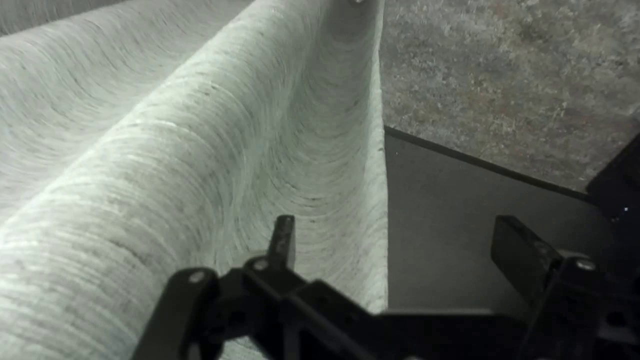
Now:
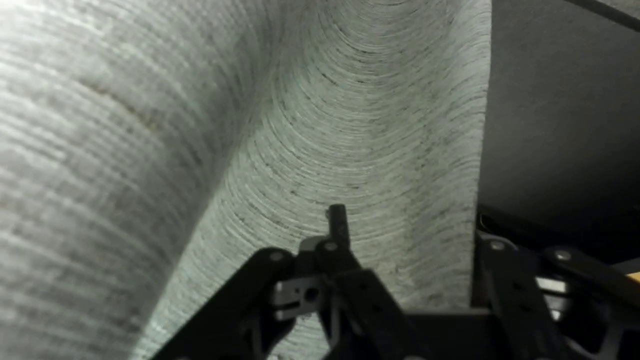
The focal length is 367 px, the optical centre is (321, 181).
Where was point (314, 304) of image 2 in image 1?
on the gripper
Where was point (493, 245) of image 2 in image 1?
on the gripper
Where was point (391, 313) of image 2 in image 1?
on the gripper
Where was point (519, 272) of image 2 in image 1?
on the gripper
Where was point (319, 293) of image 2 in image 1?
on the gripper
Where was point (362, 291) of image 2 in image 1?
on the gripper
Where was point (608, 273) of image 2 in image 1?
on the gripper
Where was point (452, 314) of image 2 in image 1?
on the gripper
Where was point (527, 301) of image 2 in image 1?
on the gripper
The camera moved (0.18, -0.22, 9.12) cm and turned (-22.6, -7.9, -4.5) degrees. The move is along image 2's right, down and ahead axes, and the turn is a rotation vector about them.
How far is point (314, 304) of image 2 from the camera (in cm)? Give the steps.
Match in image 1: it moves with the camera, so can't triangulate
Depth by eye: about 12.1 cm
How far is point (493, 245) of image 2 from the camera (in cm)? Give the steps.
Match in image 1: it moves with the camera, so can't triangulate
Depth by eye: about 12.6 cm
